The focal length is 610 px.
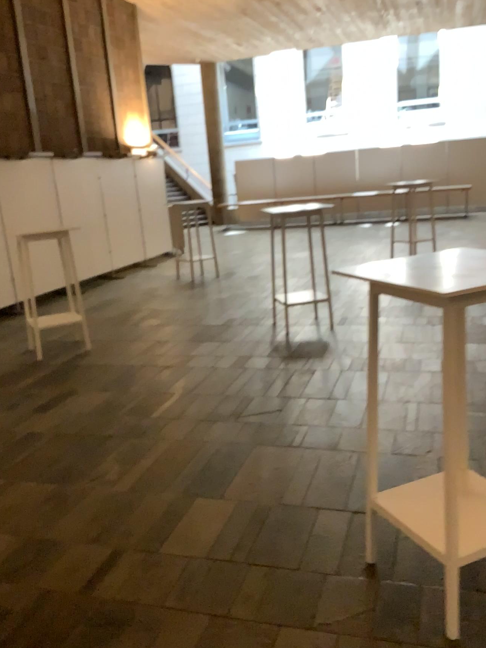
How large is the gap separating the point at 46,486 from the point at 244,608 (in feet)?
4.90

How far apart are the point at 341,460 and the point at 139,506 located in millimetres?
1080

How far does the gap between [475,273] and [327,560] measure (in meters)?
1.30

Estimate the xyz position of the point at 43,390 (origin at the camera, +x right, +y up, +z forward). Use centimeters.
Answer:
(-153, -51, 472)

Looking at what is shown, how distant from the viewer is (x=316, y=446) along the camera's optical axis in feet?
11.4

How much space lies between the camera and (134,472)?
3.36 m

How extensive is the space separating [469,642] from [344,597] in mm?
436

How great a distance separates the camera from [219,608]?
225 centimetres

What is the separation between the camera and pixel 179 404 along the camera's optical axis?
168 inches

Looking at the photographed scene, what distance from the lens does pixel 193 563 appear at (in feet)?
8.27

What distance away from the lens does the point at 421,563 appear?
235 cm

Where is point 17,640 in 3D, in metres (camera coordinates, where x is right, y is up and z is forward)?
(-0.80, -1.12, 2.19)

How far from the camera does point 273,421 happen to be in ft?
12.7

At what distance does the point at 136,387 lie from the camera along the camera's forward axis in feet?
15.3

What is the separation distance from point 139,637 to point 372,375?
1.42 metres

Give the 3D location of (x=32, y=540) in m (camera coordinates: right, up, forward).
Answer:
(-0.95, -0.98, 2.79)

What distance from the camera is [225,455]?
346 cm

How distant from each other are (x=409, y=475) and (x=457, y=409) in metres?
0.93
